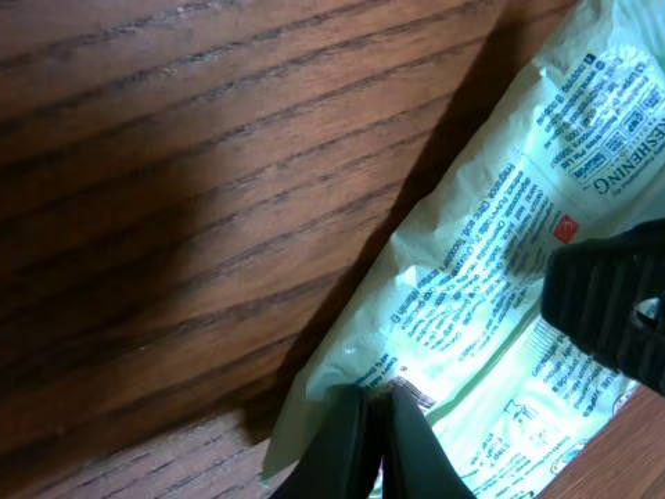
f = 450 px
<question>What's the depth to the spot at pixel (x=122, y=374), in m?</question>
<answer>0.083 m</answer>
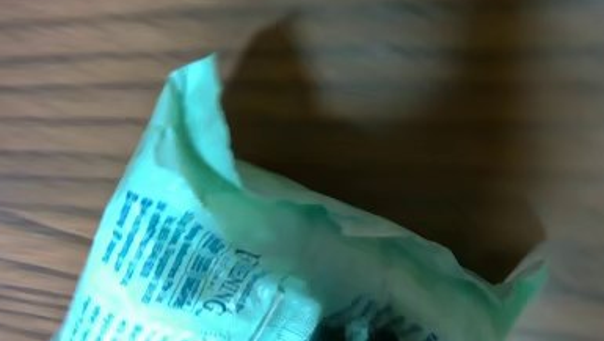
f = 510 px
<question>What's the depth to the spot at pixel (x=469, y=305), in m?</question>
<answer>0.095 m</answer>
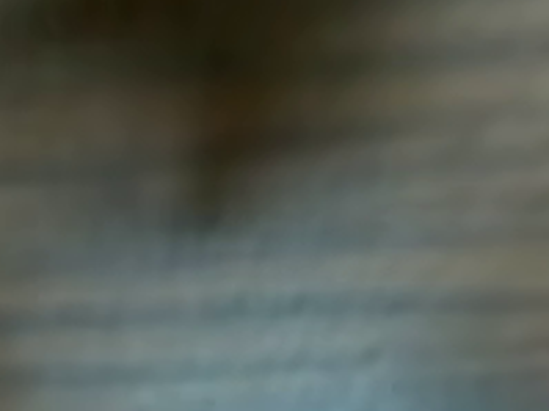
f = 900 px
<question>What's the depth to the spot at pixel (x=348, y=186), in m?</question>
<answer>0.118 m</answer>
